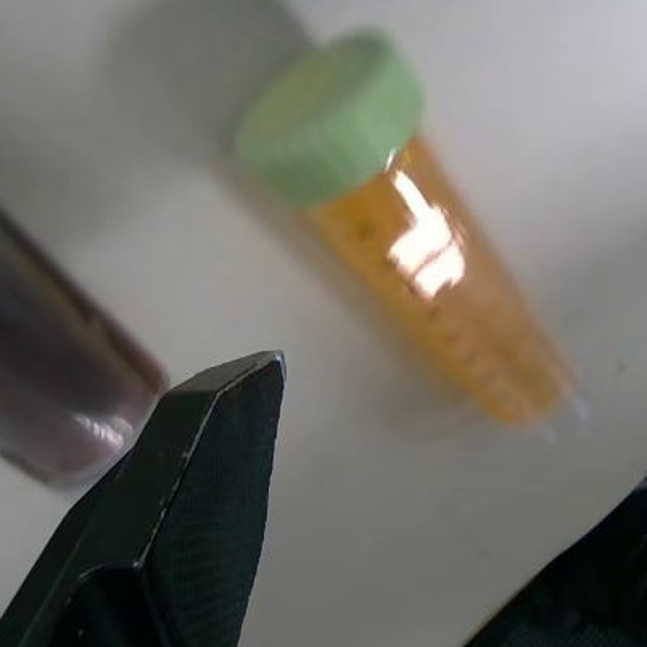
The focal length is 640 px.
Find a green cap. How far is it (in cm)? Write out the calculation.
Pixel: (330, 121)
Opposite edges: (270, 184), (398, 55)
Apparent size = √((398 − 270)² + (184 − 55)²) = 182 px
True size ≈ 3.2 cm
Distance from the camera = focal length × true size ÷ apparent size = 640 × 3.2 ÷ 182 = 11.3 cm
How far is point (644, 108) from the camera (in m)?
0.190
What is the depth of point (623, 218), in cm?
20.1
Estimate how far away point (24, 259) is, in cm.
10.8
